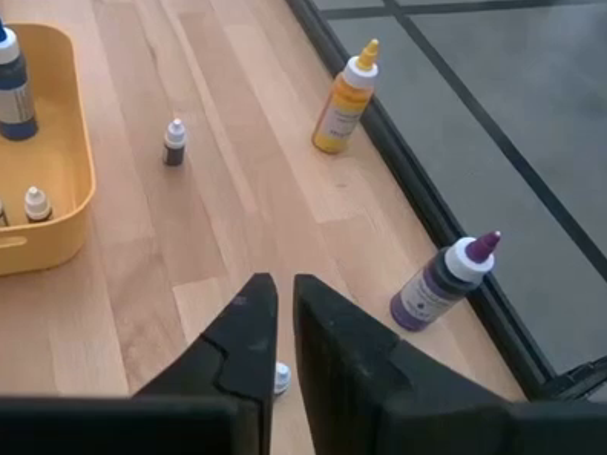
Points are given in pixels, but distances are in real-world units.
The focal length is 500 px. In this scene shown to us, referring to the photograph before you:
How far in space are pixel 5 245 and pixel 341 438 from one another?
29.7 centimetres

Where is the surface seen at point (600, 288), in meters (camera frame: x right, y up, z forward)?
(0.887, -0.185, 1.659)

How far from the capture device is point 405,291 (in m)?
0.401

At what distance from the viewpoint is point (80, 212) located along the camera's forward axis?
0.300m

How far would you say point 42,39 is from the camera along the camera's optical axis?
1.261 ft

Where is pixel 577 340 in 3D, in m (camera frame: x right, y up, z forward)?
(0.752, -0.316, 1.515)

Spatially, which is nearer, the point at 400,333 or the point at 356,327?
the point at 356,327

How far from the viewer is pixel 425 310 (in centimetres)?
38.7

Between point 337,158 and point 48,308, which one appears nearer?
point 48,308

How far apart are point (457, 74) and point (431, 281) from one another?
196.7 cm

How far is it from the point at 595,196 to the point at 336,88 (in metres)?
1.752

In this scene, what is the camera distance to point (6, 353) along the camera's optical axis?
12.17 inches

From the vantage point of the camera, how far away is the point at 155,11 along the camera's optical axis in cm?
55.9

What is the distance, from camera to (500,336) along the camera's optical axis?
16.73 inches

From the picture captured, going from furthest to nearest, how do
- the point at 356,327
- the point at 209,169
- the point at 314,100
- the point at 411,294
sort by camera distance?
the point at 314,100 → the point at 209,169 → the point at 411,294 → the point at 356,327

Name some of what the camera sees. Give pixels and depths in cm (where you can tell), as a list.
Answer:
- taller blue-labelled bottle (3, 74): 34.8 cm
- white-capped bottle (279, 379)

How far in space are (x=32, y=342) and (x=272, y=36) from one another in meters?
0.435

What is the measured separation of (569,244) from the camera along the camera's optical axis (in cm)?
173.3
